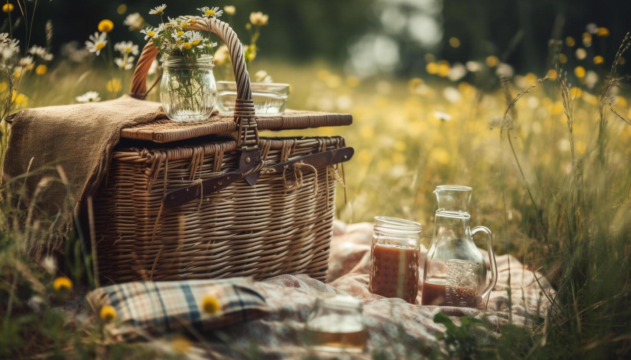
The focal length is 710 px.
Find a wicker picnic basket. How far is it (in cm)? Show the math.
Position in the image: (218, 191)
Edges: (93, 215), (349, 159)
Apparent span = √((349 - 93)² + (215 - 159)²) = 262 px
Real span ≈ 40.5 cm
Depth = focal length × real span / apparent span = 710 × 40.5 / 262 = 109.8 cm
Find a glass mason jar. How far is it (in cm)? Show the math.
Position in the image: (395, 258)
Edges: (395, 217), (396, 297)
Apparent span = √((396 - 395)² + (297 - 217)²) = 80 px
Real span ≈ 13.0 cm
Depth = focal length × real span / apparent span = 710 × 13.0 / 80 = 115.4 cm
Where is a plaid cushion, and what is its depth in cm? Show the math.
Position in the image: (178, 304)
Edges: (92, 308), (265, 301)
Apparent span = √((265 - 92)² + (308 - 301)²) = 173 px
Real span ≈ 22.4 cm
Depth = focal length × real span / apparent span = 710 × 22.4 / 173 = 91.9 cm
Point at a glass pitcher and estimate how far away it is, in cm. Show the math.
Position in the image: (456, 255)
Edges: (453, 185), (458, 305)
Apparent span = √((458 - 453)² + (305 - 185)²) = 120 px
Real span ≈ 19.1 cm
Depth = focal length × real span / apparent span = 710 × 19.1 / 120 = 113.0 cm
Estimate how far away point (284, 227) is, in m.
1.20
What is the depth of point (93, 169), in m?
1.01
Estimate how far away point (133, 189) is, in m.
1.03
